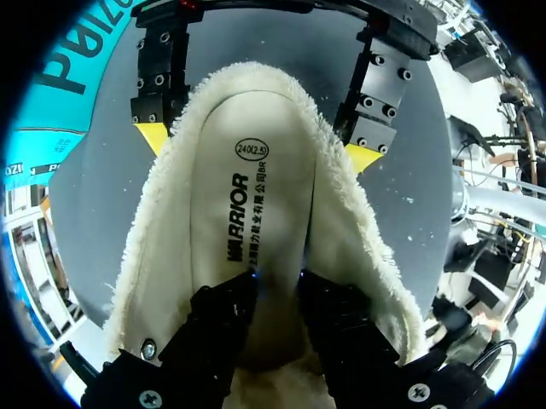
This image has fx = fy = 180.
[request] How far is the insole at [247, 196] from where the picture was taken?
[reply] 96 millimeters
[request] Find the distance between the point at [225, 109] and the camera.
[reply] 84 millimeters
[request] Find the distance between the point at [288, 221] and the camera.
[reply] 99 millimeters
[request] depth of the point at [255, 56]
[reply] 98 millimeters
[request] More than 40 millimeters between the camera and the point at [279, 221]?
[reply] yes
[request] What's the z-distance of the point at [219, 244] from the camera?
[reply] 100 millimeters
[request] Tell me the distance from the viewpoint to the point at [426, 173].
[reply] 116 millimeters
